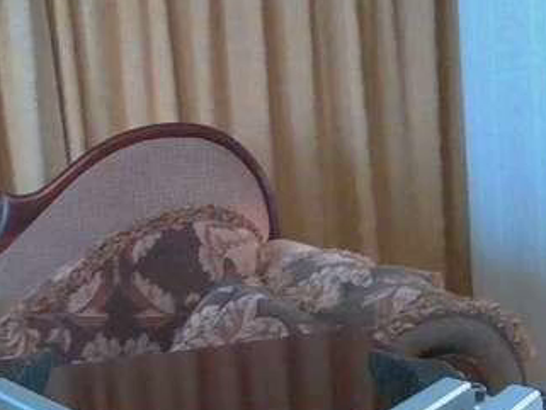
Seen from the camera, the spot at pixel <249, 274> lies at a depth of 1.61 m.
Seen from the camera, the spot at pixel <97, 84> lies at a depth of 2.31 m.
Seen from the camera, the spot at pixel <346, 36> lies at a depth of 2.54 m.
